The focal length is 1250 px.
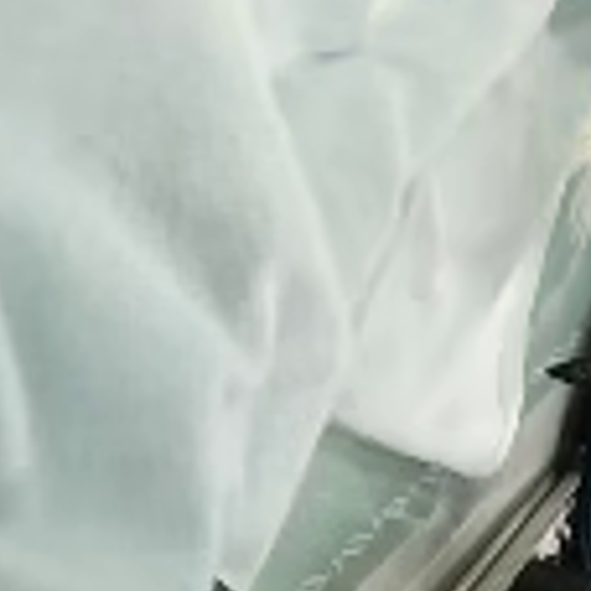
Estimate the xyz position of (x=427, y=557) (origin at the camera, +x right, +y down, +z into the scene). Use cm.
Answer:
(5.1, 10.2, 48.5)

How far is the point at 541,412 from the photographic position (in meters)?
0.616

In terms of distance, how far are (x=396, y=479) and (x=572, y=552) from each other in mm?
290

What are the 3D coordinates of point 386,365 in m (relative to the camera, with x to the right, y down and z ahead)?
(0.027, 0.021, 0.381)

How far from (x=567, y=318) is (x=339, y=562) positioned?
26.6 centimetres

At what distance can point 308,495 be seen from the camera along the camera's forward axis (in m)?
0.352

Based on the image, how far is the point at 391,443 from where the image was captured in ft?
1.304

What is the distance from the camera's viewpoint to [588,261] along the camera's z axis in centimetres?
63.1

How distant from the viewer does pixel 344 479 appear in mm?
376

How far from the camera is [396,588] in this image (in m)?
0.452

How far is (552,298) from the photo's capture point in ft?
1.894

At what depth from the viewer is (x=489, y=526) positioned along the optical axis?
0.571 metres

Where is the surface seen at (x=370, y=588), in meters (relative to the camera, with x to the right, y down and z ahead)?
(0.026, 0.100, 0.425)

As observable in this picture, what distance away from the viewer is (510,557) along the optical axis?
577mm
